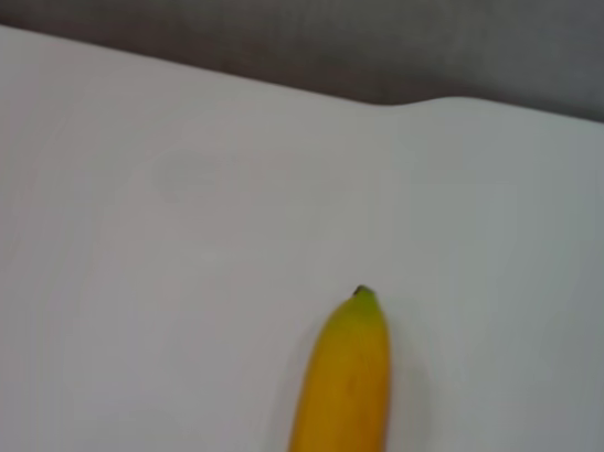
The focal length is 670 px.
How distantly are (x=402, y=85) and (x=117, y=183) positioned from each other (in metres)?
0.197

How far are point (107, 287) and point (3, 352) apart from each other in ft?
0.187

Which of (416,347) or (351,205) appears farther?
(351,205)

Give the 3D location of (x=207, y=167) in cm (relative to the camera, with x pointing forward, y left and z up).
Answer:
(40.0, 5.7, 3.5)

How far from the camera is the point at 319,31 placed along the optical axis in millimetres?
439

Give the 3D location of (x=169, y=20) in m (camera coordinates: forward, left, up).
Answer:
(0.481, 0.095, 0.148)

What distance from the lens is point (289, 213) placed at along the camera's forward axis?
37.5 cm

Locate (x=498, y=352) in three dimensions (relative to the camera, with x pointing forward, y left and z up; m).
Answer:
(0.318, -0.093, -0.060)

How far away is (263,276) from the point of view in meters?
0.349

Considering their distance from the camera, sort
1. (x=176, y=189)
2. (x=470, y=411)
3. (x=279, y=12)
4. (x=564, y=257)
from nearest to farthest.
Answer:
(x=470, y=411), (x=564, y=257), (x=176, y=189), (x=279, y=12)

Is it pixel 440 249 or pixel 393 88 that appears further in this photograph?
pixel 393 88

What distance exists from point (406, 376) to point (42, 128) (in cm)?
27.4

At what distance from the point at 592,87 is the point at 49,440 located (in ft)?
1.145

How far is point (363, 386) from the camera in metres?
0.278

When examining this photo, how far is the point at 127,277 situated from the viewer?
0.351 metres

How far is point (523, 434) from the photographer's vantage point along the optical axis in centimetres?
29.3

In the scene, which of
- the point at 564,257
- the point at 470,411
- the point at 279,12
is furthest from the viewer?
the point at 279,12

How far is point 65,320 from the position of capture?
1.099 ft

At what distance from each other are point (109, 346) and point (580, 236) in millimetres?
249

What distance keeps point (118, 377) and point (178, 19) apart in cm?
27.3

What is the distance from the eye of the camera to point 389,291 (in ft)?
1.118

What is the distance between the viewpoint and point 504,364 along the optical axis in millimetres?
314

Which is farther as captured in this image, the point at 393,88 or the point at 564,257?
the point at 393,88
